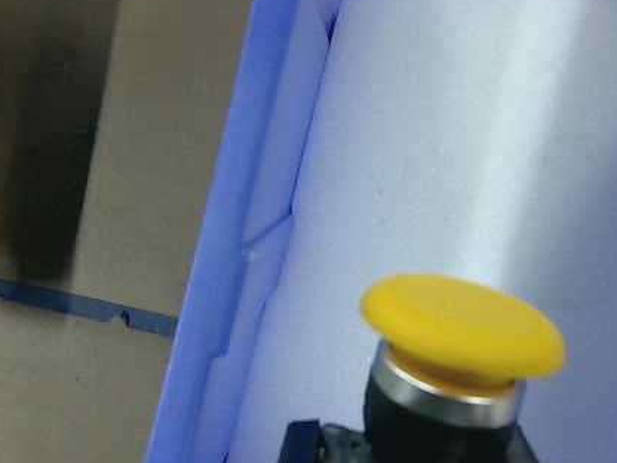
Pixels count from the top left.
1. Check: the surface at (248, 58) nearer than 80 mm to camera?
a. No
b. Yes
a.
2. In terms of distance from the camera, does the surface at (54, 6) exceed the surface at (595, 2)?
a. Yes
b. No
a.
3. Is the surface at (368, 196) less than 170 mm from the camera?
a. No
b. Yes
a.
